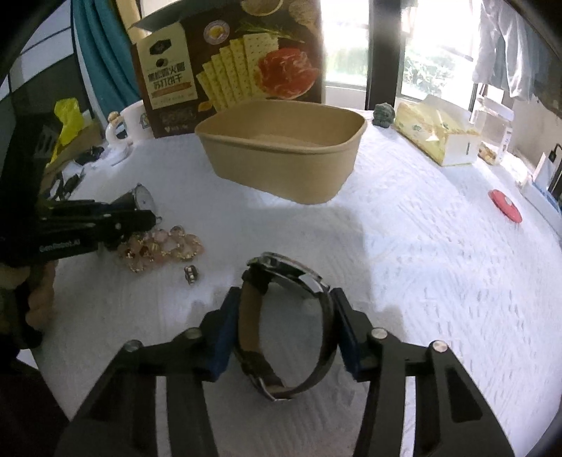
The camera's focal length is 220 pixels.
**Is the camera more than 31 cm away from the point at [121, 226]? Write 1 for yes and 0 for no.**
0

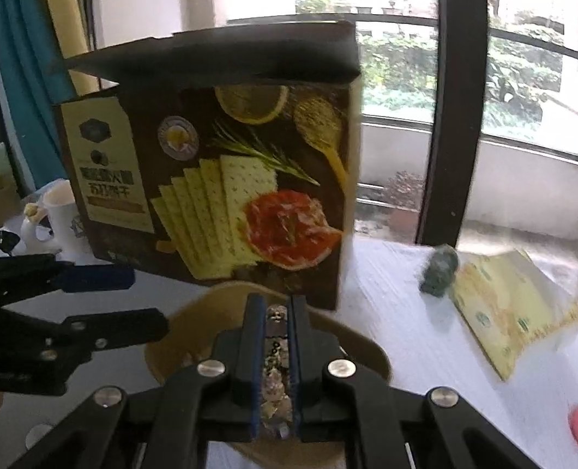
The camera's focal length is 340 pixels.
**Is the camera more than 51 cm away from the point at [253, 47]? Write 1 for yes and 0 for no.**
0

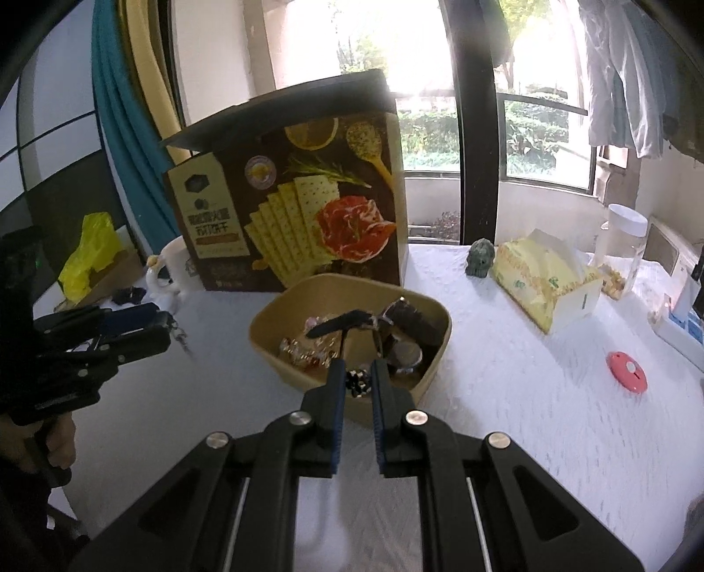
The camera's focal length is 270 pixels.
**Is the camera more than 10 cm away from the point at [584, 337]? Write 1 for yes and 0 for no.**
1

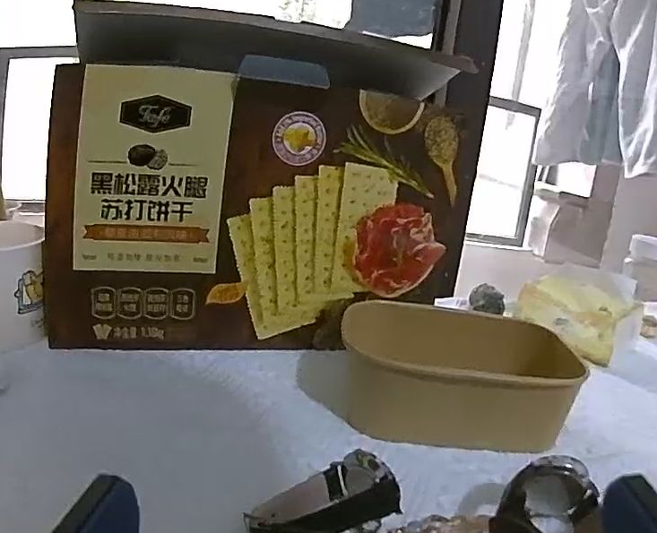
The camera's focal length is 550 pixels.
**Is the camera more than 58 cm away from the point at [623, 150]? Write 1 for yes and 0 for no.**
1

